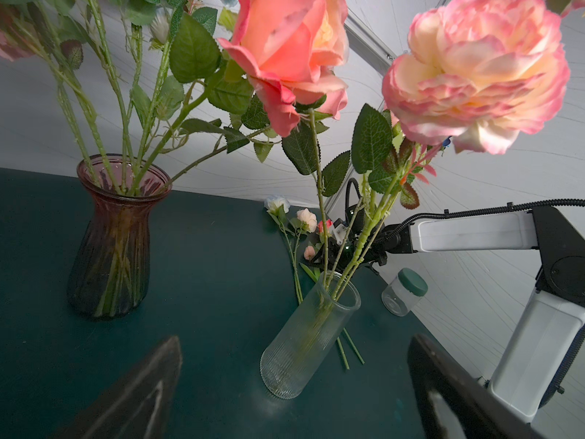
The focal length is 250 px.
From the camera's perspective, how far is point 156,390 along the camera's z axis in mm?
82

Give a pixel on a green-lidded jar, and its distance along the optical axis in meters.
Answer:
[404, 293], 0.695 meters

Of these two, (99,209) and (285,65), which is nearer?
(285,65)

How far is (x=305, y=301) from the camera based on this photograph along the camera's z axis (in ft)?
1.23

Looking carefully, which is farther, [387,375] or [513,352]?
[387,375]

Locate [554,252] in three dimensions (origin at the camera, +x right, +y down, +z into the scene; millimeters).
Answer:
(360, 43, 337)

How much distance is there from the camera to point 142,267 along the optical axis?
37.3cm

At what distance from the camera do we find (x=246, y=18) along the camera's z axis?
105 mm

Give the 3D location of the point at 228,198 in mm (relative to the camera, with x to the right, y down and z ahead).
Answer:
(-205, -63, 782)

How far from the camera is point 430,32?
0.406 feet

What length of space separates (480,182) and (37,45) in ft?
3.03

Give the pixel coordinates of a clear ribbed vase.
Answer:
(306,342)

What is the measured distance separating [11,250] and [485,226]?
0.75 m

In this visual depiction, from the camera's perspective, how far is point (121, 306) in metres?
0.37

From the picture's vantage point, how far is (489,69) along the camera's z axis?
106mm

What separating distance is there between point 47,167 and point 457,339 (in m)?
1.12

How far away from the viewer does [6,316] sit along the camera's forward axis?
1.050ft

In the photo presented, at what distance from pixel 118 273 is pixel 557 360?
0.62 m

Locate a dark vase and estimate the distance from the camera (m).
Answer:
(112, 247), 0.326 m

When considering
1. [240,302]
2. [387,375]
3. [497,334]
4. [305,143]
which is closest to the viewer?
[305,143]
